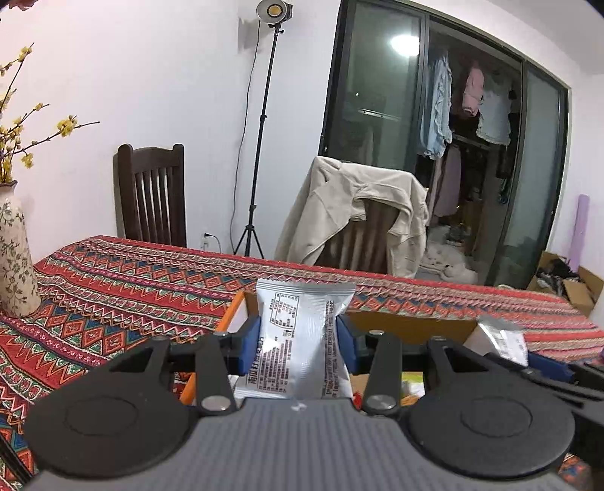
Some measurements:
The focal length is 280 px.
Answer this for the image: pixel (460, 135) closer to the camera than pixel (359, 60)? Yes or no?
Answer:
No.
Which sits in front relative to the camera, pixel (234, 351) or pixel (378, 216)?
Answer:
Pixel (234, 351).
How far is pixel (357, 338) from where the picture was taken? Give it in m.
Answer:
0.11 m.
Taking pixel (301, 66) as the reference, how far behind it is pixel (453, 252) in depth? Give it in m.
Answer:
1.66 m.
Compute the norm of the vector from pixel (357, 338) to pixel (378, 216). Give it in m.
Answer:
1.09 m.
